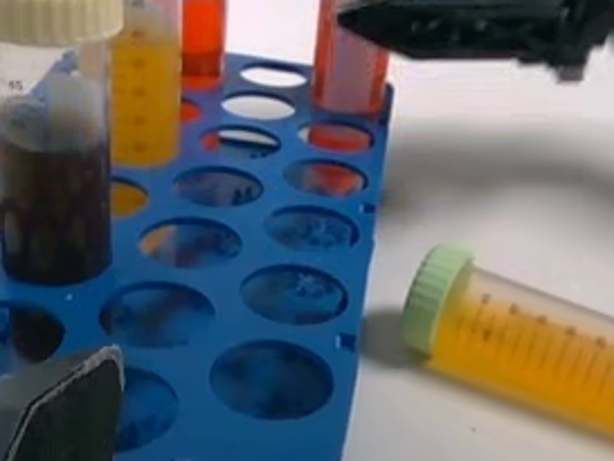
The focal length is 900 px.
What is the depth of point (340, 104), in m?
0.339
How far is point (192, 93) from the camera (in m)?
0.340
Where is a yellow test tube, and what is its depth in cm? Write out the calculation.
Pixel: (491, 331)
Edges: (509, 398), (554, 298)
Size in the image = sqrt((554 - 509)^2 + (398 - 298)^2) = 110 px
Real size: about 3.4 cm
Depth = focal length * real size / size in the image = 900 * 3.4 / 110 = 27.8 cm
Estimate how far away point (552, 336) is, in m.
0.266
